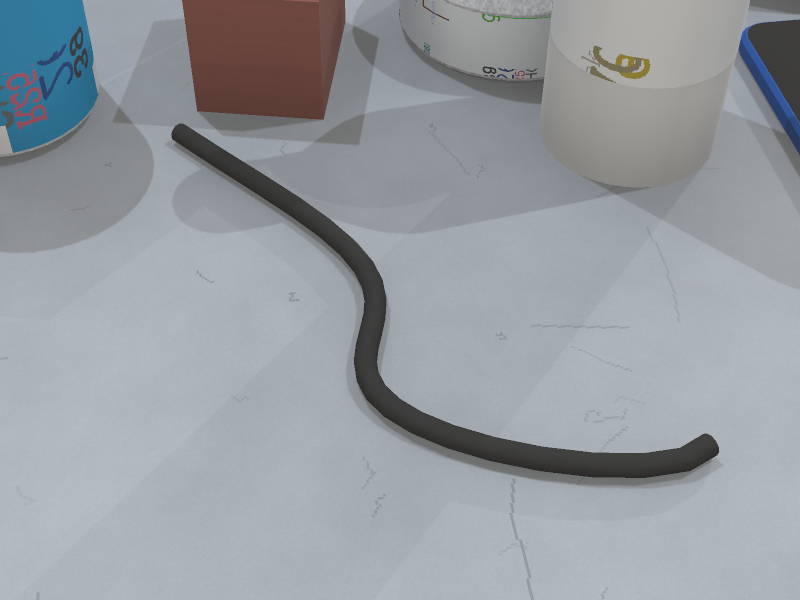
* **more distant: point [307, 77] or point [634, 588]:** point [307, 77]
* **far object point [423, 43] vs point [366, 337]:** point [423, 43]
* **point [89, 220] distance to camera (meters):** 0.393
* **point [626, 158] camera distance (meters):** 0.398
